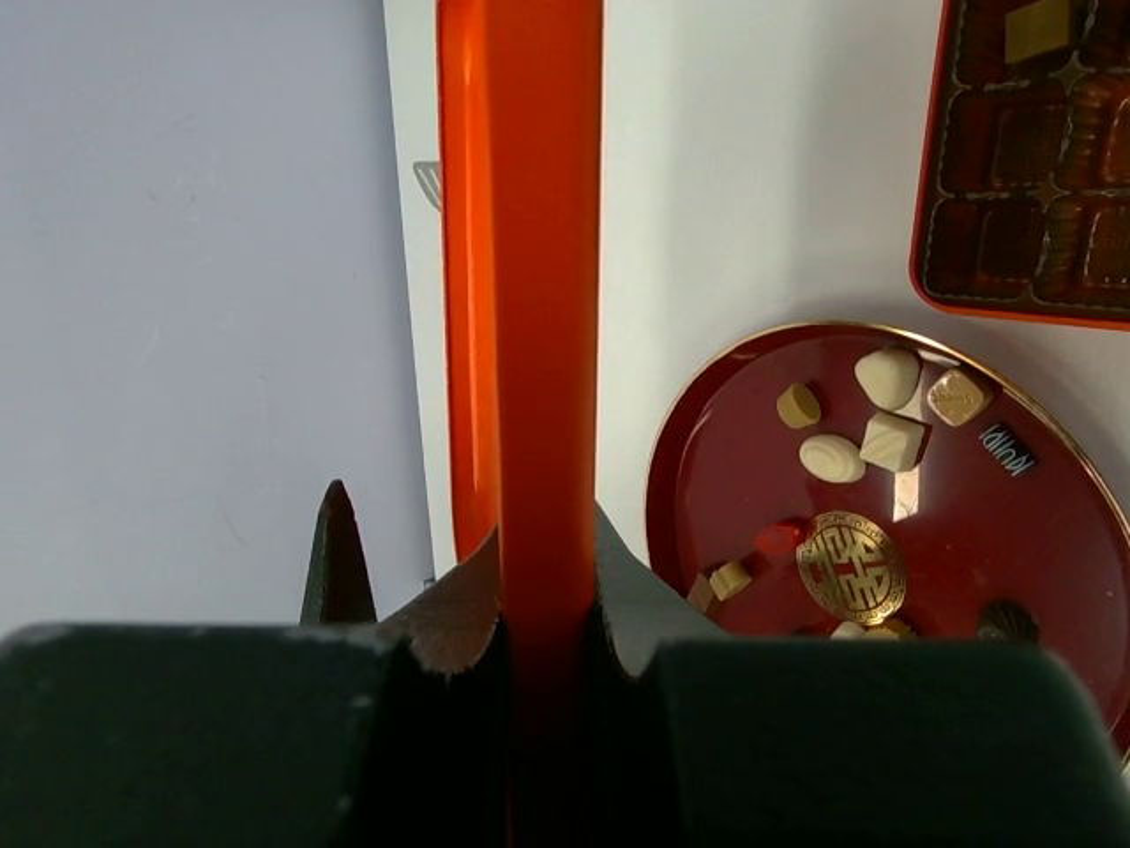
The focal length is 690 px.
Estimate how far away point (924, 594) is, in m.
0.382
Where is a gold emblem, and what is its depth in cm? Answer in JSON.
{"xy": [853, 573], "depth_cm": 41.3}
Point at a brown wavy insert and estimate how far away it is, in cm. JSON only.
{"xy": [986, 242], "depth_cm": 29.8}
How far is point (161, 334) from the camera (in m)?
0.674
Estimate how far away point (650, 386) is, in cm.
52.3
